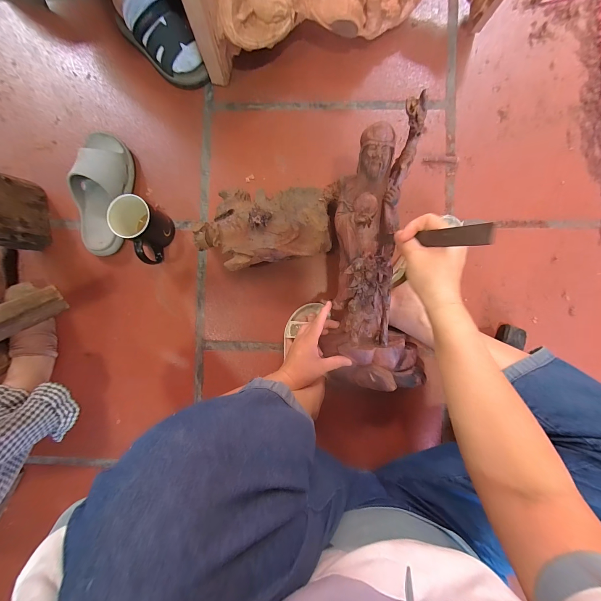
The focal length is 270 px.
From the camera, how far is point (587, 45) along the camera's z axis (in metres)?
0.54

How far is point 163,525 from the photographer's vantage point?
0.13 metres

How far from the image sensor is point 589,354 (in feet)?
1.75

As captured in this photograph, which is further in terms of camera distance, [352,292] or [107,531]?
[352,292]

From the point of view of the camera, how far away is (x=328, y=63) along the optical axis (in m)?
0.58

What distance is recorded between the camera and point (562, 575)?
0.19 meters

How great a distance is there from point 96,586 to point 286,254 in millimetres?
444

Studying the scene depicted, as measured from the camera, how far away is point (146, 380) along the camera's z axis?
0.59 meters

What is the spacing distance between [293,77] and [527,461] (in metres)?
0.74

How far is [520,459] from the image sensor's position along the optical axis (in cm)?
25.8

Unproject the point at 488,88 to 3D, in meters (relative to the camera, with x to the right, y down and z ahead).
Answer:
(0.384, -0.433, 0.559)

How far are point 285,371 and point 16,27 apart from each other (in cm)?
93.6

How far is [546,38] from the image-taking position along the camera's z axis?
54.9cm

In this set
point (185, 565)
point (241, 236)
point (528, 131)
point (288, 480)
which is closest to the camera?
point (185, 565)

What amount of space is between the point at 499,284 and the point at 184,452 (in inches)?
24.78

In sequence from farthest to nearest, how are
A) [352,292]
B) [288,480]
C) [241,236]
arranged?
[241,236]
[352,292]
[288,480]

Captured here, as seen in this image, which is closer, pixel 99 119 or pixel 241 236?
pixel 241 236

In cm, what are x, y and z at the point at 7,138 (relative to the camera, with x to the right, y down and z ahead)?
(-63.5, -35.3, 59.3)

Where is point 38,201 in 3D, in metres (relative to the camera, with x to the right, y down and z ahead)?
(-0.555, -0.210, 0.578)

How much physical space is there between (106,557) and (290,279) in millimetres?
485

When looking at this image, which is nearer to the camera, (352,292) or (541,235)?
(352,292)

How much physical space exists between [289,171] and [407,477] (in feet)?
1.96

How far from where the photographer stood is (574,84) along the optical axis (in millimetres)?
545
